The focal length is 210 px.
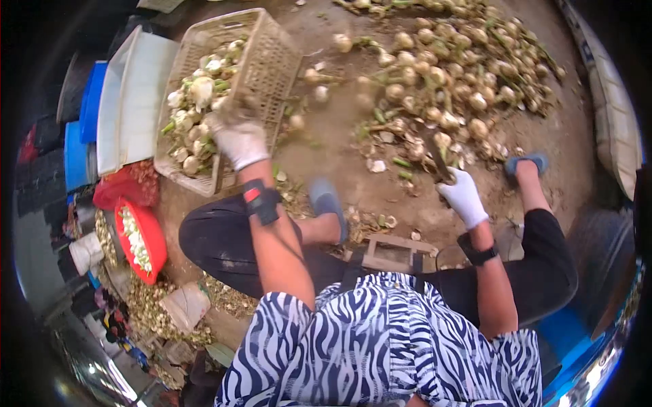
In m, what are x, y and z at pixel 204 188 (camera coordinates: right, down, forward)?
(-0.340, -0.073, 0.484)

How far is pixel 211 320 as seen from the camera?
3.830 ft

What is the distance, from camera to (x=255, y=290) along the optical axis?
1.263 ft

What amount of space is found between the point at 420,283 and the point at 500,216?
0.464 meters

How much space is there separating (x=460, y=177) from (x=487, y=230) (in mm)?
110

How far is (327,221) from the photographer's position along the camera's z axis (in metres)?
0.592

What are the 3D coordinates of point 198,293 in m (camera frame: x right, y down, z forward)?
(-0.802, 0.470, 1.010)

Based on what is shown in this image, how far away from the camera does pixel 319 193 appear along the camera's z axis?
25.93 inches

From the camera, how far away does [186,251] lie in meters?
0.340

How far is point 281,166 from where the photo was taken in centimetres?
69.2

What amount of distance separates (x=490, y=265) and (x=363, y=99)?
52.9cm

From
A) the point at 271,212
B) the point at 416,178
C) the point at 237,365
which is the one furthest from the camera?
the point at 416,178

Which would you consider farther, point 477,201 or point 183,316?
point 183,316

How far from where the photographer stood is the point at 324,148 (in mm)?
654

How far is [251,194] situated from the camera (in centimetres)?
28.9

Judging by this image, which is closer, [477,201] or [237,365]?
[237,365]

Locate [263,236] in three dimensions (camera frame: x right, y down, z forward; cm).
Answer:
(-11.2, 3.4, 32.9)

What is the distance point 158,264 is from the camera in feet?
3.614

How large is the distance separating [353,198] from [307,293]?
1.353 feet

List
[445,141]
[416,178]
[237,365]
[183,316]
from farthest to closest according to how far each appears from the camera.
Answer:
[183,316]
[416,178]
[445,141]
[237,365]

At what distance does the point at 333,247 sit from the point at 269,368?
59.0 centimetres

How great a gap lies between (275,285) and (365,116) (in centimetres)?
51.2
